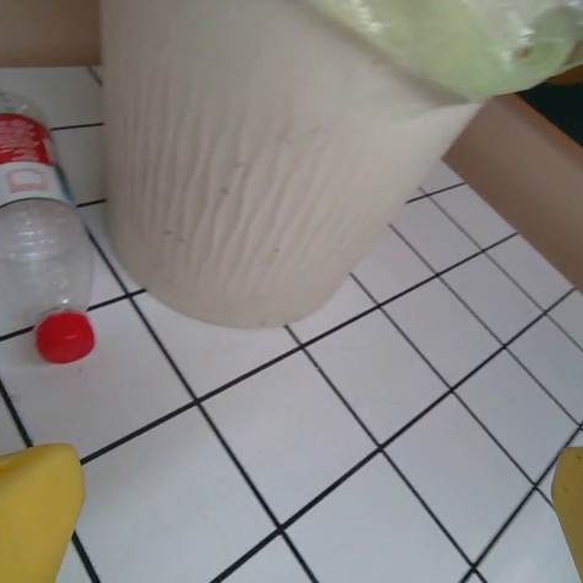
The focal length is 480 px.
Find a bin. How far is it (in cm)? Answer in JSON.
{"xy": [253, 158], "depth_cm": 24.7}
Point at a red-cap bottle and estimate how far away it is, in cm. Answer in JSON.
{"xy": [28, 208], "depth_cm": 31.1}
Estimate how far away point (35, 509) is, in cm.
7.9
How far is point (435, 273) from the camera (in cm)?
51.8
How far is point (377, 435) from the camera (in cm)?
36.7
